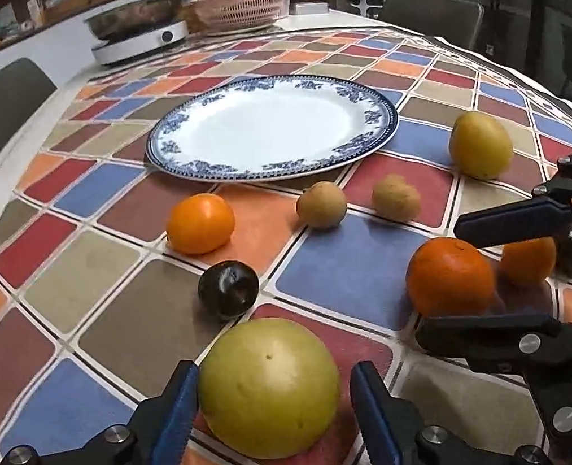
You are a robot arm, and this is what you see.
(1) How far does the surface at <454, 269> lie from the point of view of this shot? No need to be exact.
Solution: 128 millimetres
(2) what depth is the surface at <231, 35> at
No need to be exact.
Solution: 751 millimetres
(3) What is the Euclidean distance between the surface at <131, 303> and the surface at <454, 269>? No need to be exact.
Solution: 158 millimetres
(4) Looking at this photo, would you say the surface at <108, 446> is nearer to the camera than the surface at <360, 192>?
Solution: yes
